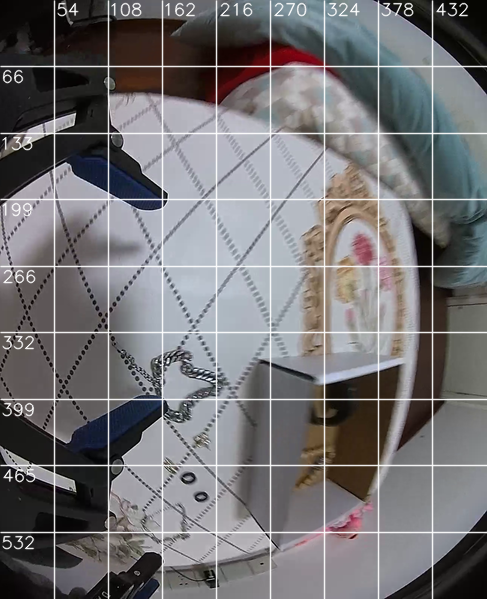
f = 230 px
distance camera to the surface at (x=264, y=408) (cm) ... 16.8
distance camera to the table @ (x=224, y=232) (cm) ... 17.9
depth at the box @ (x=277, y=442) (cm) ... 14.4
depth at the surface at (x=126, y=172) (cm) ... 7.3
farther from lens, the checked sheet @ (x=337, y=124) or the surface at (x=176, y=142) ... checked sheet @ (x=337, y=124)
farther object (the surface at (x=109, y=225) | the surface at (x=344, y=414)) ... surface at (x=344, y=414)
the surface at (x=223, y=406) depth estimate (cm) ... 17.2
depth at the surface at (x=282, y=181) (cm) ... 20.4
